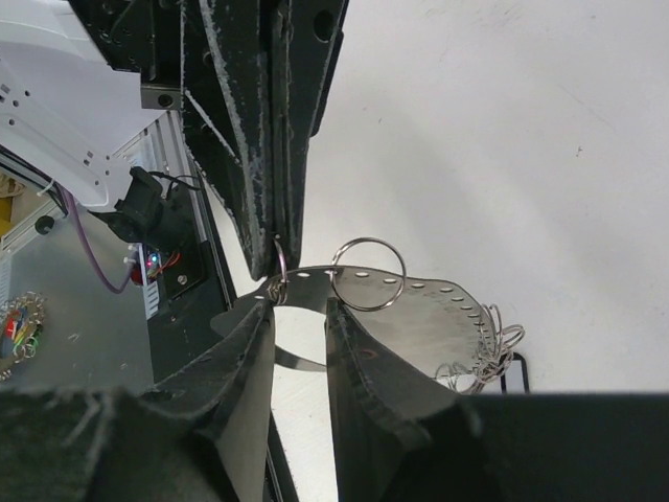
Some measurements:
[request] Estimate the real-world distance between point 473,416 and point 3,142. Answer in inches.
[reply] approx 21.2 inches
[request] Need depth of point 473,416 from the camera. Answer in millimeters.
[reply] Looks like 32 millimeters.
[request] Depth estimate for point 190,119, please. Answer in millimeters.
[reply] Close to 180 millimeters.
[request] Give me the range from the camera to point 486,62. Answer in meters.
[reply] It's 0.561 meters away.
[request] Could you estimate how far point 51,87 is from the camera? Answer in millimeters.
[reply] Estimated at 748 millimeters.
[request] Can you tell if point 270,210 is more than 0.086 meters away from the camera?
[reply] yes
